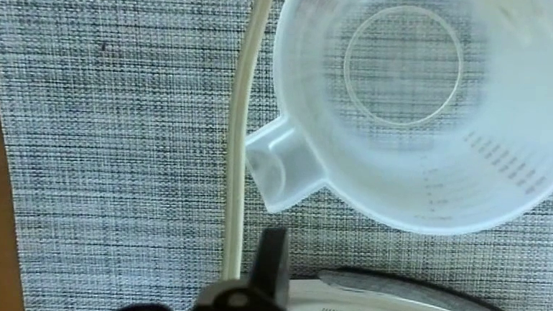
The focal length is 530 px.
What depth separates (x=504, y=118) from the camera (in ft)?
0.96

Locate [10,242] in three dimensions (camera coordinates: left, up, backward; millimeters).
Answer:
(177, -59, -373)

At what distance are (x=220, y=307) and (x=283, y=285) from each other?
0.100 feet

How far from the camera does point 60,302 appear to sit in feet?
1.24

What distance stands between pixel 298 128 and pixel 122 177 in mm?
177

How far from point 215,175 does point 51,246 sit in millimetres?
124

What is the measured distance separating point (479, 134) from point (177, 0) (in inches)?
7.89

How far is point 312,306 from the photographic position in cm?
31.7

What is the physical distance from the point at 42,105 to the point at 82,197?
0.06 meters

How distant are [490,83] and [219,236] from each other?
202 mm

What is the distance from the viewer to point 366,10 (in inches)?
12.49

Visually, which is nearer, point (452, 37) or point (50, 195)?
point (452, 37)

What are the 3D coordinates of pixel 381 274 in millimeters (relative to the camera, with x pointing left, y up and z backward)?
(-71, -80, -345)

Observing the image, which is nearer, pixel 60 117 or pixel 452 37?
pixel 452 37

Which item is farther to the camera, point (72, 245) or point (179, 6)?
point (72, 245)

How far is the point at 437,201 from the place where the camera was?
25.3 centimetres

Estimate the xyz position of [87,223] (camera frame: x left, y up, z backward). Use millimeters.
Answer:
(124, -46, -365)

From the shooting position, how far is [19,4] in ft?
1.11

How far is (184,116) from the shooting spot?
343 mm

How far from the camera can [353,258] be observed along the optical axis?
0.35m

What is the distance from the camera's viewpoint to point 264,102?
0.34m
